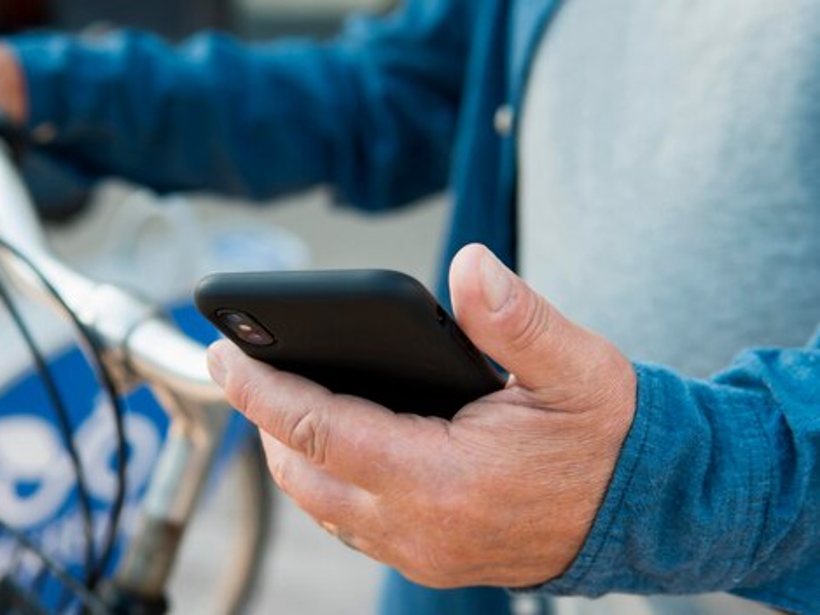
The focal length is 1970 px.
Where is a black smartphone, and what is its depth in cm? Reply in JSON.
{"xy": [352, 336], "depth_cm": 74.9}
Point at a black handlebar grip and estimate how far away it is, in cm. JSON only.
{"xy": [32, 163], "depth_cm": 125.9}
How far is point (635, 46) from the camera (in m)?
1.020
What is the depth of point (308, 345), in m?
0.758
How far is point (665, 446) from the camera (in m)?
0.763
